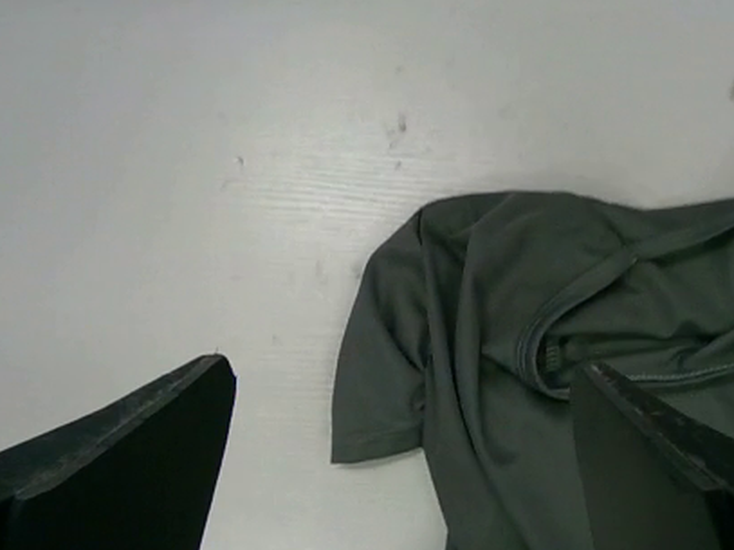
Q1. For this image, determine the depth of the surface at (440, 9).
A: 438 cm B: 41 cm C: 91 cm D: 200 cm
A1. B: 41 cm

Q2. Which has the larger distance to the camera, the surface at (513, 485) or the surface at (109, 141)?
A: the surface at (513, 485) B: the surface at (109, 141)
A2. B: the surface at (109, 141)

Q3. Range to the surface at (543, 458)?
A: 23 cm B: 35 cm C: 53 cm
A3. B: 35 cm

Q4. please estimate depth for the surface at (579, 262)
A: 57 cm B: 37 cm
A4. B: 37 cm

